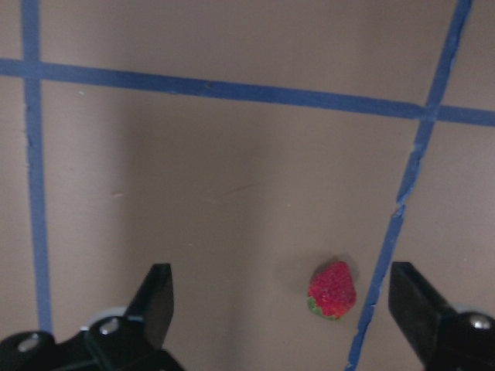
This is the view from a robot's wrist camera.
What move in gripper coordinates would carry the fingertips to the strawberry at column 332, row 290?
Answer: Right by 0.039 meters, then down by 0.047 meters, then forward by 0.073 meters.
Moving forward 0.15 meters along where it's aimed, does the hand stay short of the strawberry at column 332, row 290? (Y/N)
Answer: N.
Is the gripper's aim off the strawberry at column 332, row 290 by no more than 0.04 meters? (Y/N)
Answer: N.
